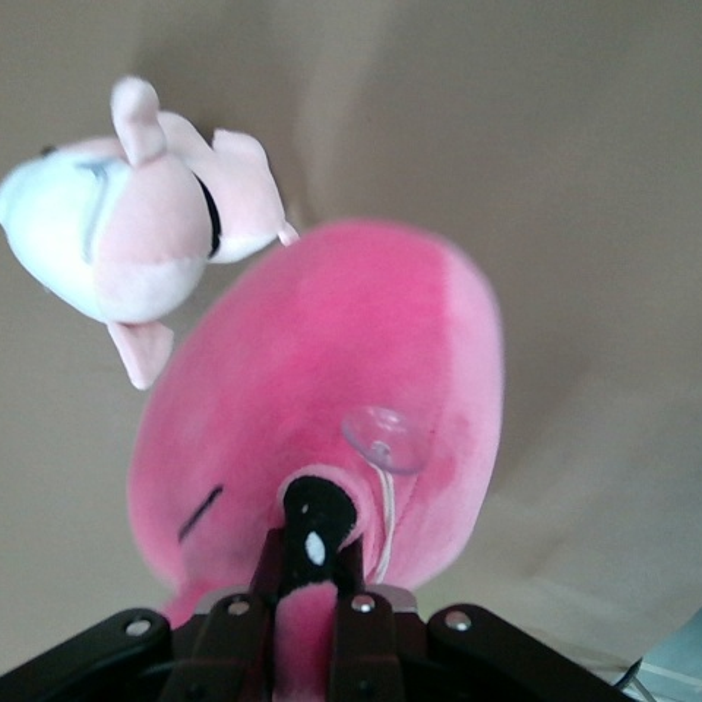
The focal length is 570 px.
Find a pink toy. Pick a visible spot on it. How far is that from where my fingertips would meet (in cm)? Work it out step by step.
Where the fingertips would meet: pixel (314, 559), depth: about 16.4 cm
Pink toy: pixel (326, 405), depth: about 19.1 cm
Ahead = object depth - fingertip depth = 19.1 - 16.4 = 2.7 cm
Right of the fingertips: about 0.2 cm
Down from the fingertips: about -4.2 cm
Distance = sqrt(ahead^2 + right^2 + down^2) = sqrt(2.7^2 + 0.2^2 + (-4.2)^2) = 5.0 cm
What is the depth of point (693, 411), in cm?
54.9
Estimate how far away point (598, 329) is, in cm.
50.4
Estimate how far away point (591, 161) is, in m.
0.43
